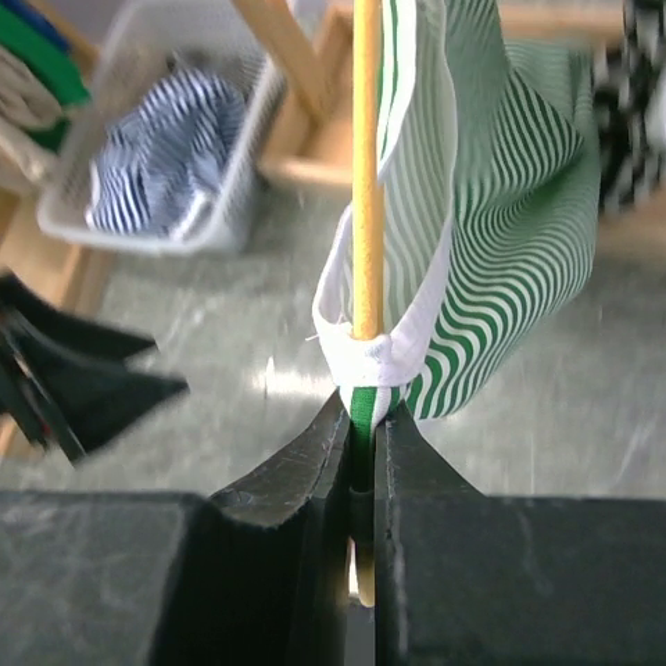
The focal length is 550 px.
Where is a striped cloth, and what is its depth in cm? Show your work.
Location: (157, 172)
Endpoints: (135, 234), (193, 69)
Span in pixels = sqrt((193 - 135)^2 + (234 - 69)^2) = 175 px
Real span ≈ 18.4 cm
Distance from the camera = focal length * real span / span in pixels = 550 * 18.4 / 175 = 57.8 cm
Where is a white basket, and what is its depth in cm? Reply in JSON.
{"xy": [150, 28], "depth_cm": 72.2}
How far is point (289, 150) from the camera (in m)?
0.65
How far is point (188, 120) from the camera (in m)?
0.56
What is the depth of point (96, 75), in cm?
67.7
